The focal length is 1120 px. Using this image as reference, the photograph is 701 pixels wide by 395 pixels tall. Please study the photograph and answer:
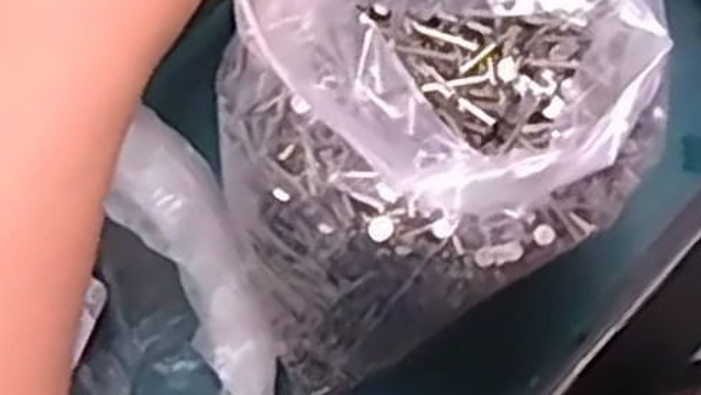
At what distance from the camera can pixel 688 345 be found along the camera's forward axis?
1.700ft

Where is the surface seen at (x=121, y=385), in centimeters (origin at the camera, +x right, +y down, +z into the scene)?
(-7.6, 6.2, 37.6)

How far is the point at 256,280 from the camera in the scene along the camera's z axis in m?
0.349

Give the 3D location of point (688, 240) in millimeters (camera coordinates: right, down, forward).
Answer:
(116, 15, 380)

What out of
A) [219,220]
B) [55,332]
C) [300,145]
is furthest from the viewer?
[219,220]

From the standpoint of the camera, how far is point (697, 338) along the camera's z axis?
520 millimetres

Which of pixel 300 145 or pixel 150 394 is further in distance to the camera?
pixel 150 394

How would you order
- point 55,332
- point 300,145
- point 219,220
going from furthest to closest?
point 219,220 → point 300,145 → point 55,332

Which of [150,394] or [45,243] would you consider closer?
[45,243]

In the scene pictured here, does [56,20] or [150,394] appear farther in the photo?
[150,394]

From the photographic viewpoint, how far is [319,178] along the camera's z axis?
0.949 feet

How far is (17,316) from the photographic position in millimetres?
255

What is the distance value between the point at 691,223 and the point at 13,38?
9.10 inches

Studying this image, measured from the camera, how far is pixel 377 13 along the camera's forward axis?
31.1cm

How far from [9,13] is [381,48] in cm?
10.0

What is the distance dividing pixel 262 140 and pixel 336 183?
22mm

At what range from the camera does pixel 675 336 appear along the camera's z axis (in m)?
0.519

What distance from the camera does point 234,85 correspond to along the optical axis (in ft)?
0.980

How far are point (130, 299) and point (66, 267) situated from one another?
0.116 m

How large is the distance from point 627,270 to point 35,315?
7.92 inches

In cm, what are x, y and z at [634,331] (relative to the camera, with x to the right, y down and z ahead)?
(13.3, 6.3, 52.2)

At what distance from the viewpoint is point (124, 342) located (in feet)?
1.239

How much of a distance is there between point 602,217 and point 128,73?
0.134 meters
